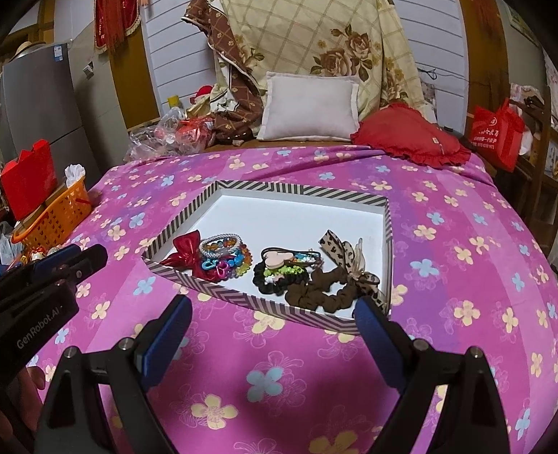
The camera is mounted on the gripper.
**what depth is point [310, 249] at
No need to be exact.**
30 centimeters

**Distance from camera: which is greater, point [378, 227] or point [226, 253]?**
point [378, 227]

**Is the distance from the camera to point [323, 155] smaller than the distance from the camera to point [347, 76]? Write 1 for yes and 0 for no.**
1

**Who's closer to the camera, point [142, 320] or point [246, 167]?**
point [142, 320]

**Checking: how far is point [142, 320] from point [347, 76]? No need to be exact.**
110 centimeters

